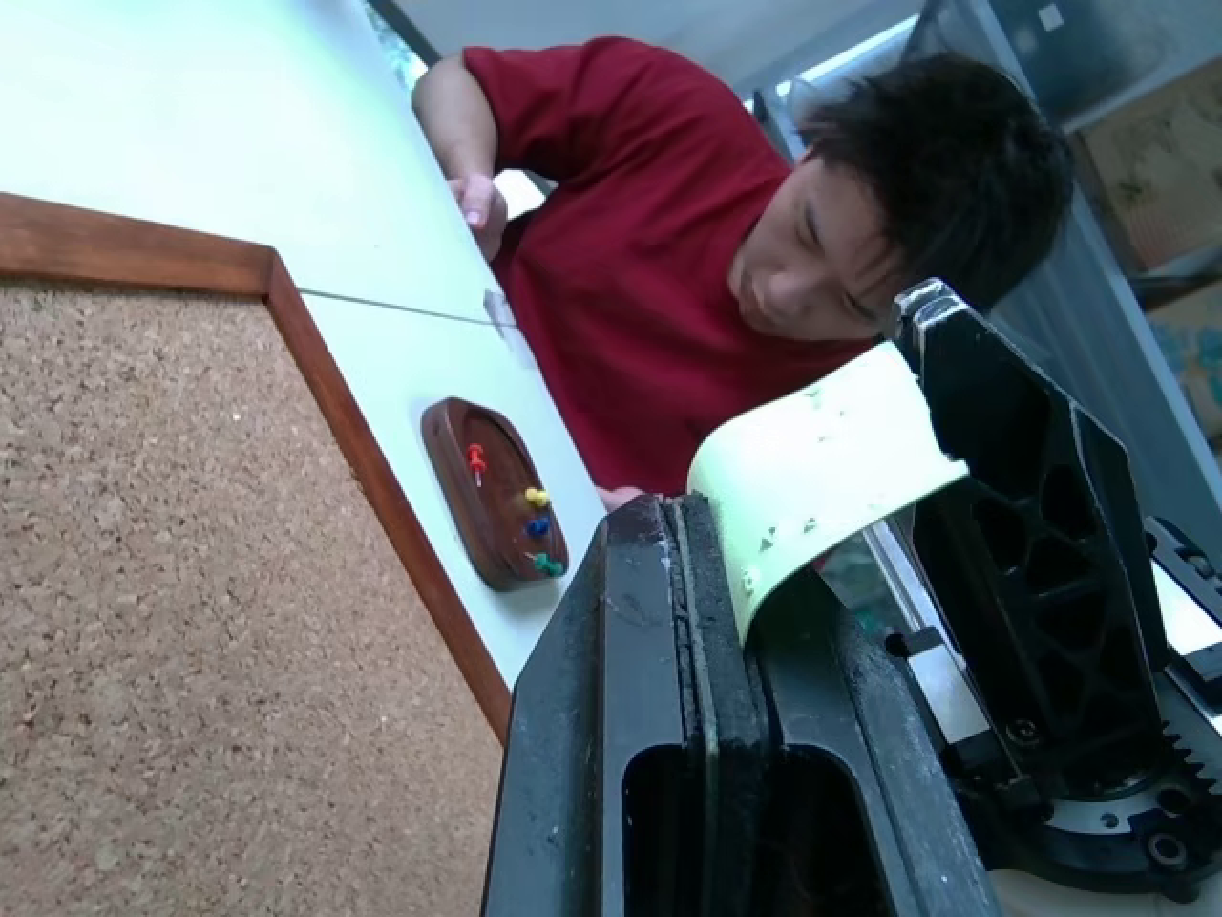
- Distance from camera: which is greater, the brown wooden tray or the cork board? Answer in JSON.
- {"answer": "brown wooden tray"}
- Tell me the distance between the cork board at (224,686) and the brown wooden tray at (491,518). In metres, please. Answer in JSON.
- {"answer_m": 0.169}
